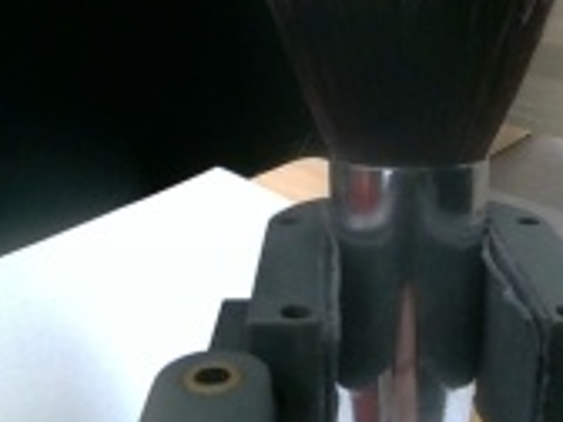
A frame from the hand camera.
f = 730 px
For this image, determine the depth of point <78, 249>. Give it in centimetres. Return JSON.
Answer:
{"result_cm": 56.0}
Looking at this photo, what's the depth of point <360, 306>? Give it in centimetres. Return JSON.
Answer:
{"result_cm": 8.5}
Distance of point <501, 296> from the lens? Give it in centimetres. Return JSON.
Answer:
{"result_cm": 8.0}
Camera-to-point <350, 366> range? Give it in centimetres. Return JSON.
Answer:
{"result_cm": 8.7}
